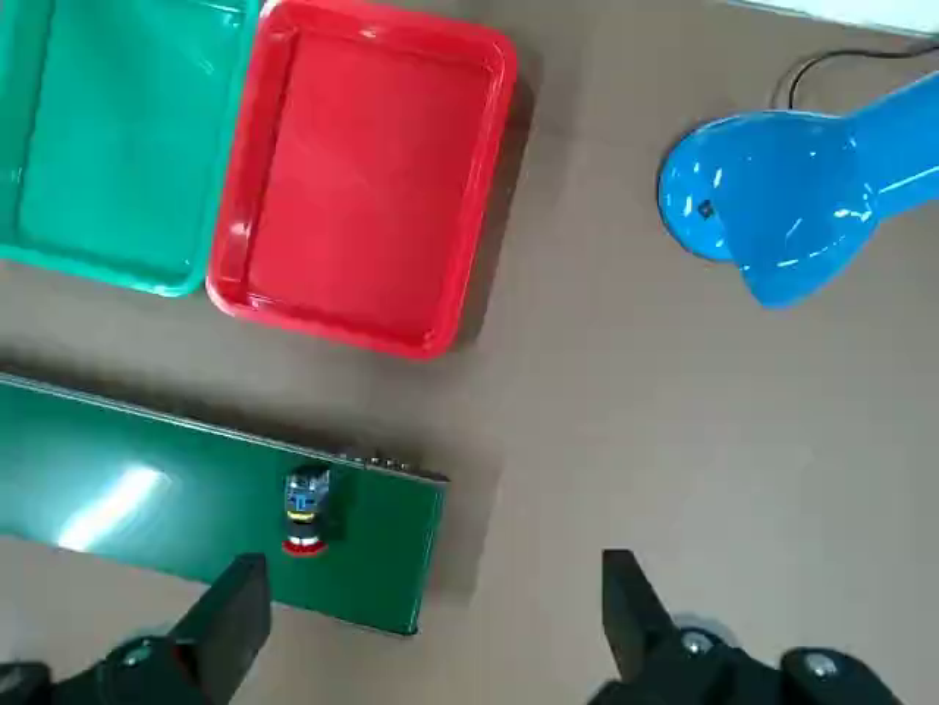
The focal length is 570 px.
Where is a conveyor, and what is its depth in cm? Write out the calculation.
Pixel: (222, 505)
Opposite edges: (192, 578), (225, 428)
Size in the image = sqrt((225 - 192)**2 + (578 - 428)**2) = 154 px
Physical size ~ 15.5 cm
Depth = focal length * physical size / size in the image = 570 * 15.5 / 154 = 57.4 cm
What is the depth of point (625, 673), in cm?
11.0
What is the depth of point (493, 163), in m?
0.555
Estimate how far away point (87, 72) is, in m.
0.602
